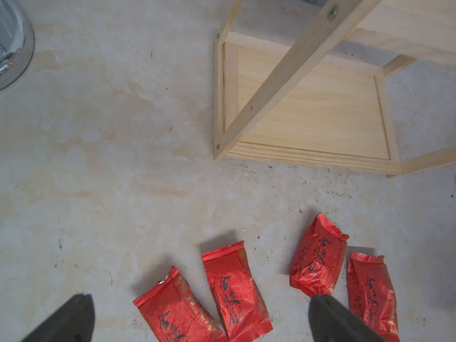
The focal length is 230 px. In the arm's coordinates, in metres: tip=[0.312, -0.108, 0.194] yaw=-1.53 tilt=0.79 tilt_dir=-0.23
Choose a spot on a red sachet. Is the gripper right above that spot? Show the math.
Red sachet: pixel (240, 306)
Going straight down, the gripper lands at: (153, 262)
Gap right in the image ≈ 0.095 m
Gap up in the image ≈ -0.042 m
Image right, in the arm's axes = (cos(yaw), sin(yaw)) = (cos(-1.53), sin(-1.53)) = (0.041, -0.999)
Image up, in the arm's axes = (-sin(yaw), cos(yaw)) = (0.999, 0.041)
Move = gap right * image right + gap up * image up = 0.095 * (0.041, -0.999) + (-0.042) * (0.999, 0.041) = (-0.038, -0.097) m
Goal = tip + move = (0.312, -0.108) + (-0.038, -0.097) = (0.274, -0.205) m
Distance to move = sqrt((-0.038)^2 + (-0.097)^2) = 0.104 m
Lined up (within 0.02 m)? 0.104 >= 0.02, so no
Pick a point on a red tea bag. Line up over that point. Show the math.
Red tea bag: pixel (372, 297)
Going straight down, the gripper lands at: (153, 262)
Gap right in the image ≈ 0.273 m
Gap up in the image ≈ -0.041 m
Image right, in the arm's axes = (cos(yaw), sin(yaw)) = (cos(-1.53), sin(-1.53)) = (0.041, -0.999)
Image up, in the arm's axes = (-sin(yaw), cos(yaw)) = (0.999, 0.041)
Move = gap right * image right + gap up * image up = 0.273 * (0.041, -0.999) + (-0.041) * (0.999, 0.041) = (-0.030, -0.274) m
Goal = tip + move = (0.312, -0.108) + (-0.030, -0.274) = (0.282, -0.382) m
Distance to move = sqrt((-0.030)^2 + (-0.274)^2) = 0.276 m
Lined up before moving (within 0.02 m)? 0.276 >= 0.02, so no
